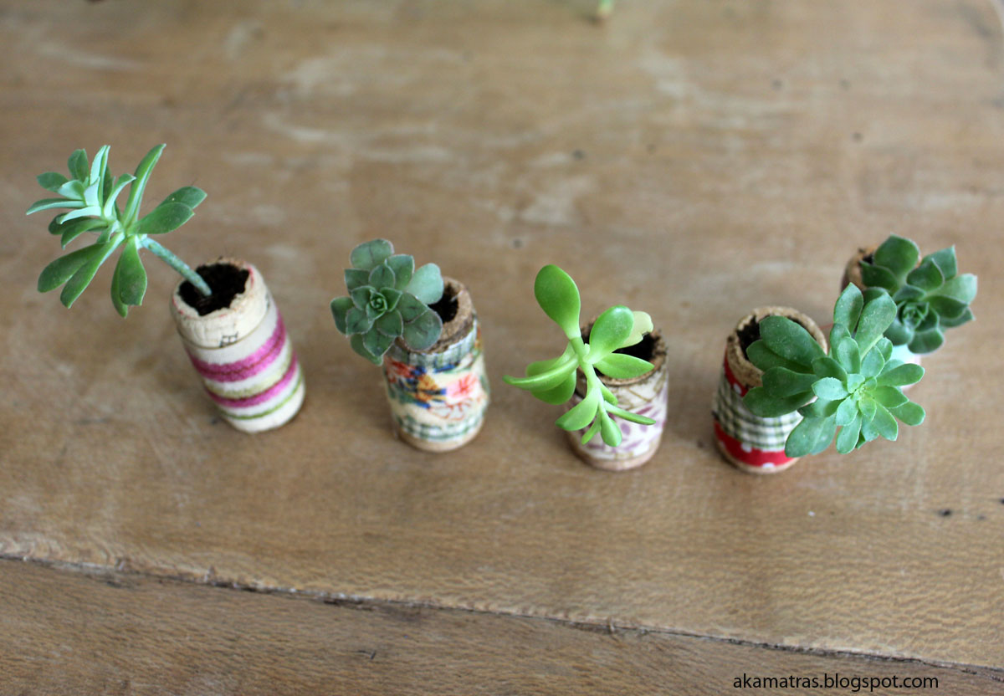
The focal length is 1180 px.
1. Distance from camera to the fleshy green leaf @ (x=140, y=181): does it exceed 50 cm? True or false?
False
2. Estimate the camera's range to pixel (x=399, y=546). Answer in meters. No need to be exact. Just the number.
0.29
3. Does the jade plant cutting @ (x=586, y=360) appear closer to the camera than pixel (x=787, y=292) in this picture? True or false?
True
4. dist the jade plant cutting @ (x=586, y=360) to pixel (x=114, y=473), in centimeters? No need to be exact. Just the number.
13
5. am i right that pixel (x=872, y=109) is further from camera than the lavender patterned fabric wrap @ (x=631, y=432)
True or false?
True
